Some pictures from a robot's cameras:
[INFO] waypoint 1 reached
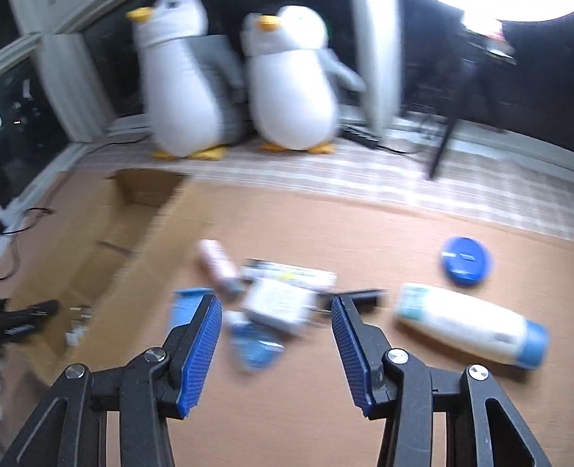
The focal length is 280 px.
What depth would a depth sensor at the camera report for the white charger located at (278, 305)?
roughly 222 millimetres
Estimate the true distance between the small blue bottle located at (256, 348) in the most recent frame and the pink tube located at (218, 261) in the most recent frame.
roughly 93 millimetres
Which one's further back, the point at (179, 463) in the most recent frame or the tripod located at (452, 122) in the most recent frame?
the tripod located at (452, 122) in the most recent frame
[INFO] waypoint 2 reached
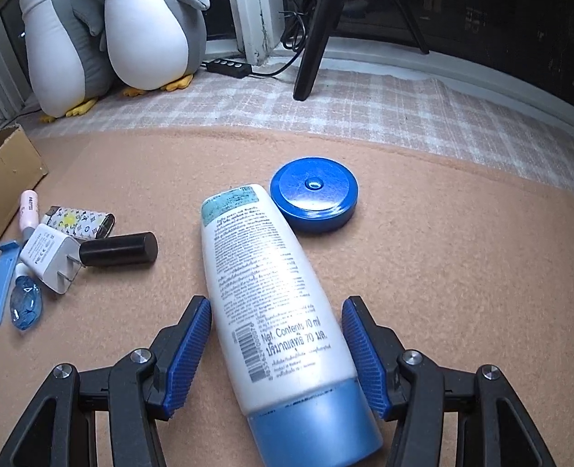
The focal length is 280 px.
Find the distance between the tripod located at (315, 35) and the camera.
roughly 201 millimetres
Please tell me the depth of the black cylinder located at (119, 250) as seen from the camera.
roughly 139 millimetres
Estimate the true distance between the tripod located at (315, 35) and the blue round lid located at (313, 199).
roughly 163 millimetres
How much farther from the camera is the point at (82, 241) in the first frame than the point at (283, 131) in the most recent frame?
99 millimetres
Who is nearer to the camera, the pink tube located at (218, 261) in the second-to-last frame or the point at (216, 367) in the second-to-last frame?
the point at (216, 367) in the second-to-last frame
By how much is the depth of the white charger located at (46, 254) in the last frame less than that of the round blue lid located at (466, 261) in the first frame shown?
97 millimetres
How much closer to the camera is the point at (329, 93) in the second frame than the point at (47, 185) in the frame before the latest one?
270 millimetres
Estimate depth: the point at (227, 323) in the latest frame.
roughly 101 millimetres
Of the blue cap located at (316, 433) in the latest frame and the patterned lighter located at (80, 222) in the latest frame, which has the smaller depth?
the blue cap
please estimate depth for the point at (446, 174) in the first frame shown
roughly 325 millimetres
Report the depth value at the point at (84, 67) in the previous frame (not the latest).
roughly 483 millimetres
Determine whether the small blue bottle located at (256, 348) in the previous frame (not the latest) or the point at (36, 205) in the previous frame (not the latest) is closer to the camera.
the small blue bottle located at (256, 348) in the previous frame (not the latest)
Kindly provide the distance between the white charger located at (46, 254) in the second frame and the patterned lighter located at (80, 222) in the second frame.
roughly 37 millimetres
